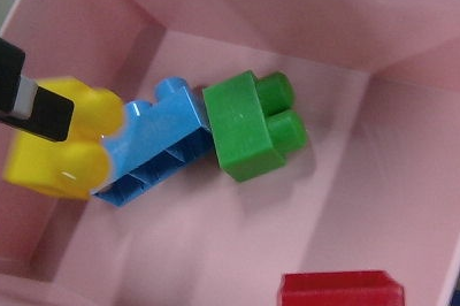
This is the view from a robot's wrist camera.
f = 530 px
Taking the blue block at (165,135) as reference, does the green block at (257,128) lie to the right or left of it in the picture?
A: left
B: right
-> B: right
Does the green block at (257,128) span less than 10 cm in width?
A: Yes
B: No
-> A: Yes
